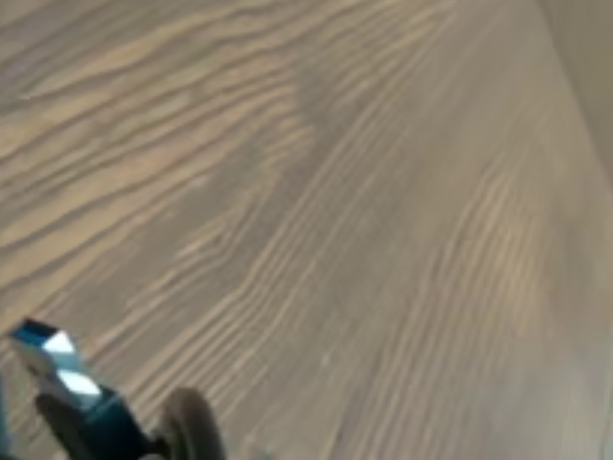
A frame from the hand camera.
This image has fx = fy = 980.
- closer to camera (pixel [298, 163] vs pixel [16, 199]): pixel [16, 199]
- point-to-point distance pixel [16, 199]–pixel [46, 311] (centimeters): 3.2
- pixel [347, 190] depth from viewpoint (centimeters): 45.1
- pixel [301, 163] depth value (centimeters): 42.2
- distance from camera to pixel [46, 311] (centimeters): 26.4
